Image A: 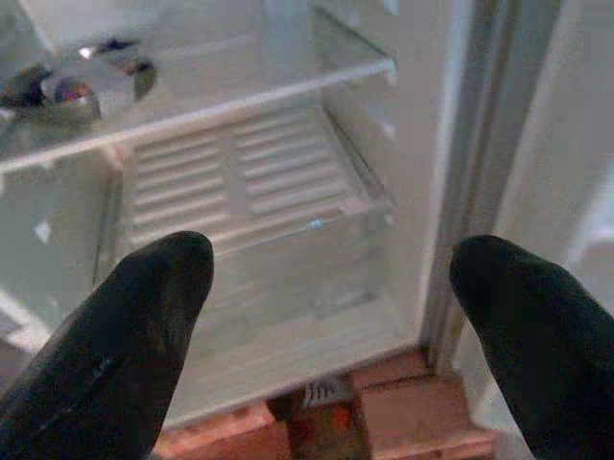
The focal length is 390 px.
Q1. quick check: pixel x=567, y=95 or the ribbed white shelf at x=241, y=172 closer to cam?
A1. pixel x=567, y=95

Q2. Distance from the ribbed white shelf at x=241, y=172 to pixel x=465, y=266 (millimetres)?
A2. 455 mm

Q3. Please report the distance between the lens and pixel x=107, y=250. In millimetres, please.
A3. 474 mm

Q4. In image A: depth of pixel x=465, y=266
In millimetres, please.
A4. 94 mm

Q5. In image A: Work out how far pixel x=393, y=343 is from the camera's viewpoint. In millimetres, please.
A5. 614 mm

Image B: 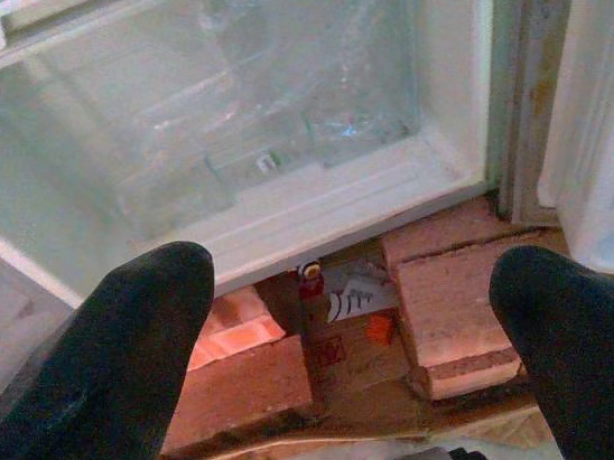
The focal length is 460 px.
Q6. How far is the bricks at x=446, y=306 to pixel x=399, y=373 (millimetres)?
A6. 196 mm

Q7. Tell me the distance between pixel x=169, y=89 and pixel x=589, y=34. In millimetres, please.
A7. 318 mm

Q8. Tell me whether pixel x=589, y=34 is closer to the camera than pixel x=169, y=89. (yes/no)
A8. yes

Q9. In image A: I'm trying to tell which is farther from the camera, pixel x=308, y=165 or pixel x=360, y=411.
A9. pixel x=360, y=411

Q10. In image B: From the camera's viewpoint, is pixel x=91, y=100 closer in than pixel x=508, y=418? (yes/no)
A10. yes

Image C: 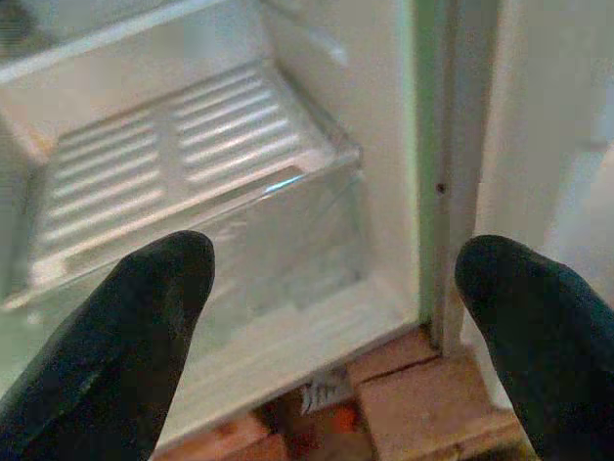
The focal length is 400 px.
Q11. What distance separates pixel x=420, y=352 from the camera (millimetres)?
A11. 540 mm

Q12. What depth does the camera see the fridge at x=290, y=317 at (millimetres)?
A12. 557 mm

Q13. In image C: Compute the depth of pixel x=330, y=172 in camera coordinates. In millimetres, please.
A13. 421 mm

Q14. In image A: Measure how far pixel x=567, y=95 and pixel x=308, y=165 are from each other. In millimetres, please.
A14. 345 mm

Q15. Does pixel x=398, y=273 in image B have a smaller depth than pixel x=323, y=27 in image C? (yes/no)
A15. no

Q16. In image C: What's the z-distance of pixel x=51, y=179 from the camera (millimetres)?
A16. 432 mm

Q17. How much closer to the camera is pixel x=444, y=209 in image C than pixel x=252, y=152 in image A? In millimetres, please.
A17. 216 mm

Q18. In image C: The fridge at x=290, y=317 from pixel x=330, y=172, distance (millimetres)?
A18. 232 mm

